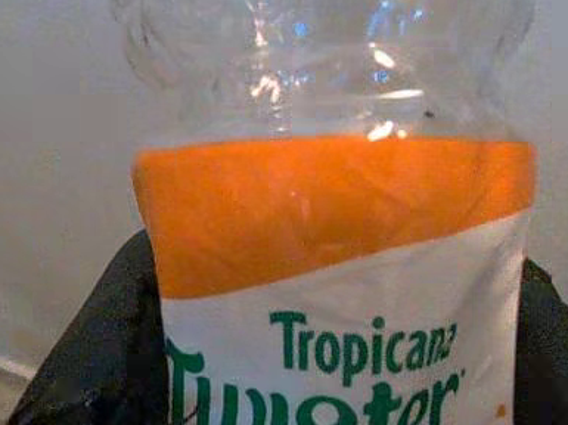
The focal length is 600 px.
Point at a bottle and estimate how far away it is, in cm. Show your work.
Position in the image: (309, 315)
Edges: (142, 212), (527, 212)
Size in the image = 527 - 142 = 385 px
Actual size ≈ 4.1 cm
Depth = focal length · actual size / size in the image = 600 · 4.1 / 385 = 6.4 cm
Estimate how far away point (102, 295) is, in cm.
7.7
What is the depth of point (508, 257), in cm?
6.2
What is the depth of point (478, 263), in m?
0.060
